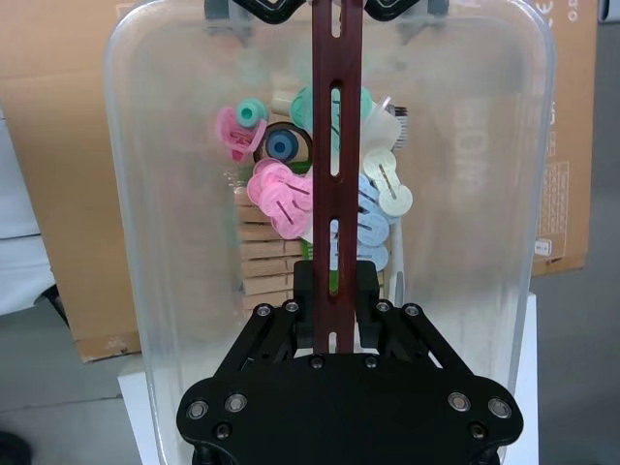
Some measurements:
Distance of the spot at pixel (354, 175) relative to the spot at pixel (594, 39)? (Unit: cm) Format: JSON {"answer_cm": 47.1}
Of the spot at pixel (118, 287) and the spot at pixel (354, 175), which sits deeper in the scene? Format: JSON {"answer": "spot at pixel (118, 287)"}
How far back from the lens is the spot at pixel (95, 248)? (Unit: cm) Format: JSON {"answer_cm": 42.3}
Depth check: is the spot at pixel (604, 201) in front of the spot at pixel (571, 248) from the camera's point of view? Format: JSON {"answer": false}
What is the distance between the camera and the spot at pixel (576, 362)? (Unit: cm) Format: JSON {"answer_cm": 114.3}
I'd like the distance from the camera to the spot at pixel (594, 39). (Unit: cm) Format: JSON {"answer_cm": 44.2}
